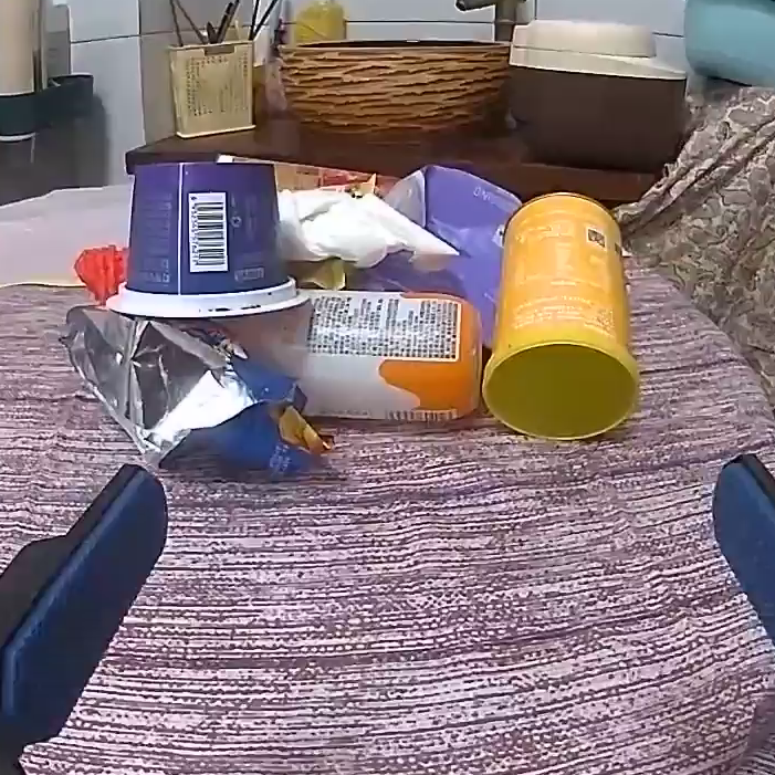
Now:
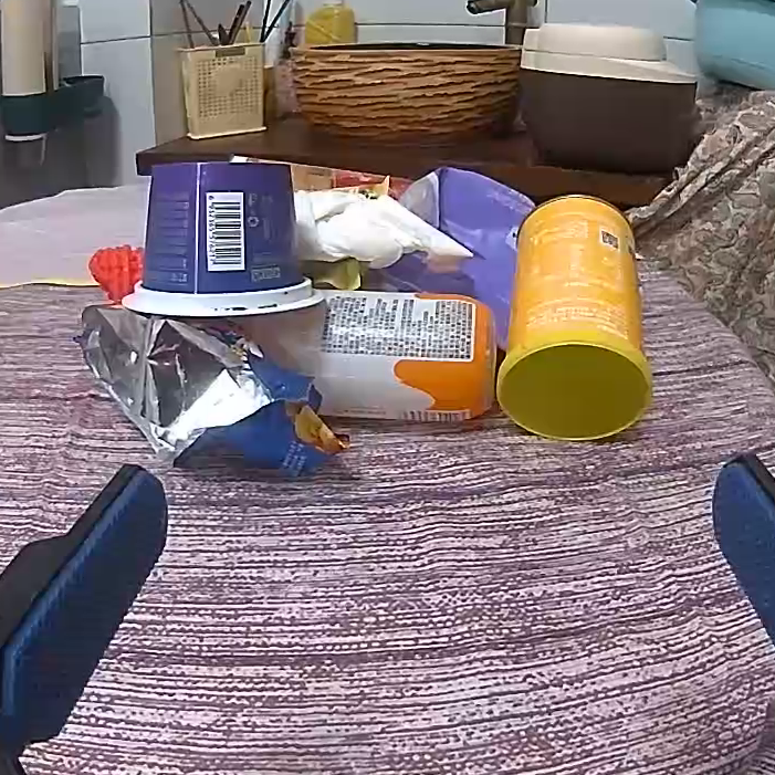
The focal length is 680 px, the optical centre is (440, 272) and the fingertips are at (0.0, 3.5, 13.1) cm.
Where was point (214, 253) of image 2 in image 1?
[197, 254]
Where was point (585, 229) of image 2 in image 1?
[571, 227]
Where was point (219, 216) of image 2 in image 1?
[202, 216]
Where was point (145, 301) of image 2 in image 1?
[129, 302]
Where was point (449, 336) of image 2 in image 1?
[434, 336]
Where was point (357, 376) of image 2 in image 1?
[342, 376]
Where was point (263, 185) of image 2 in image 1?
[247, 185]
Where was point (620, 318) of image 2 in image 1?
[607, 317]
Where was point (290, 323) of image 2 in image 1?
[274, 323]
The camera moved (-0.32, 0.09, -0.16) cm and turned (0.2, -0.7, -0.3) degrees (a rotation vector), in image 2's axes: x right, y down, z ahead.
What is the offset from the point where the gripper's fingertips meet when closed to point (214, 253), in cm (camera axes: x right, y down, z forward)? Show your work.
In image 1: (197, 254)
Lens distortion: small
With the camera's turn undone = (197, 254) rotated by (-0.2, 0.7, 0.3) degrees = (206, 255)
Shift in x = 206 - 214 = -8 px, too small to triangulate
Depth by eye ≈ 26.0 cm
Right of the camera ≈ -9.0 cm
Down from the camera ≈ -0.8 cm
Offset = (right, down, depth) - fingertips = (-9.0, -0.8, 26.0) - (0.0, 3.5, 13.1) = (-9.0, -4.3, 12.9) cm
If I closed now, would that point be between the fingertips? no
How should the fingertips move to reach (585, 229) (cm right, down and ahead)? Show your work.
In image 1: (571, 227)
Lens distortion: small
With the camera's turn undone = (571, 227) rotated by (-0.2, 0.7, 0.3) degrees = (580, 230)
Shift in x = 580 - 585 = -5 px, too small to triangulate
Depth by eye ≈ 33.7 cm
Right of the camera = (x - centre x) × depth / focal length = (585 - 440) × 33.7 / 680 = 7.2 cm
Down from the camera = (y - centre y) × depth / focal length = (229 - 272) × 33.7 / 680 = -2.1 cm
Offset = (right, down, depth) - fingertips = (7.2, -2.1, 33.7) - (0.0, 3.5, 13.1) = (7.2, -5.6, 20.6) cm
If I closed now, would that point be between the fingertips? no
